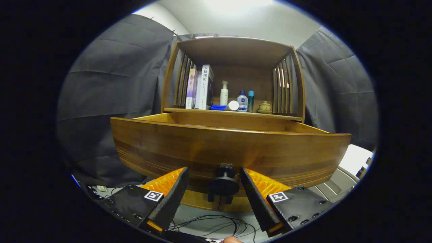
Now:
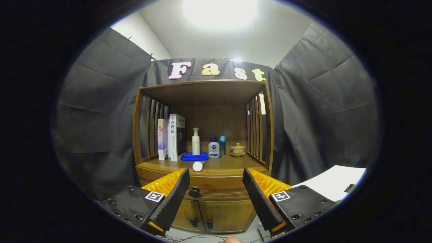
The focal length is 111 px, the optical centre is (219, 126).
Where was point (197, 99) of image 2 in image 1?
[228, 56]
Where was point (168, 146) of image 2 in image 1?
[197, 95]
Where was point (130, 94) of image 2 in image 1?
[154, 60]
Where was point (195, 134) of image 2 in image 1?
[224, 87]
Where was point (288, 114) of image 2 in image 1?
[308, 91]
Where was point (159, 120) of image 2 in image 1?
[191, 70]
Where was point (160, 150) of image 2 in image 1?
[189, 98]
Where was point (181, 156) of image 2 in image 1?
[209, 106]
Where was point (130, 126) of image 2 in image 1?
[152, 88]
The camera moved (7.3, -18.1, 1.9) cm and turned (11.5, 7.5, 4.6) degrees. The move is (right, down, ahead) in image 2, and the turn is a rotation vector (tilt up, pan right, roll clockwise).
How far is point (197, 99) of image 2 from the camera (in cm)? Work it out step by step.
Match in image 1: (228, 56)
Lens distortion: too large to triangulate
Depth ≈ 60.2 cm
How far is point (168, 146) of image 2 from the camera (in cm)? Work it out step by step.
Match in image 1: (197, 95)
Lens distortion: too large to triangulate
Depth ≈ 55.2 cm
